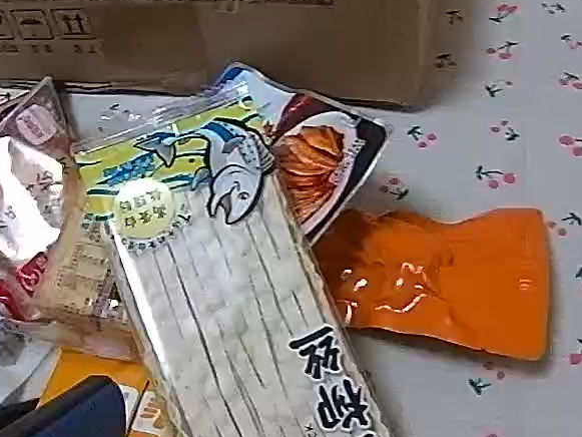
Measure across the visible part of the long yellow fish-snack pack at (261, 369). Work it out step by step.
Real span: about 6.2 cm
Edge pixels: (167, 411), (342, 334)
Span in the image = sqrt((342 - 167)^2 + (411 - 334)^2) = 191 px
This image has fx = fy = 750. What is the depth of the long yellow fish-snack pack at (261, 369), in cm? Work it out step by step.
Distance from the camera = focal length * real span / span in the image = 750 * 6.2 / 191 = 24.3 cm
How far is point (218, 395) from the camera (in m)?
0.23
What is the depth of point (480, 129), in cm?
34.4
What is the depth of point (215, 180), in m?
0.25
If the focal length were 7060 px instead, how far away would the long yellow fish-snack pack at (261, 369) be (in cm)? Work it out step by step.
Distance from the camera = focal length * real span / span in the image = 7060 * 6.2 / 191 = 229.2 cm
